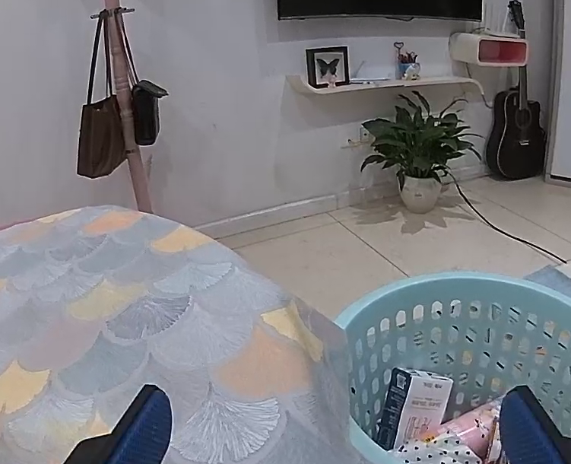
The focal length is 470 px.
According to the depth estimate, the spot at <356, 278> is 165 cm from the camera.
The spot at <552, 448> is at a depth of 8 cm.
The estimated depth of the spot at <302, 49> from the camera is 185 cm.
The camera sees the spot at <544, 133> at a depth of 237 cm.
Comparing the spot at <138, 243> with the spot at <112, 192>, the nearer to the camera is the spot at <138, 243>.
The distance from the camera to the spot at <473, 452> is 37 cm.
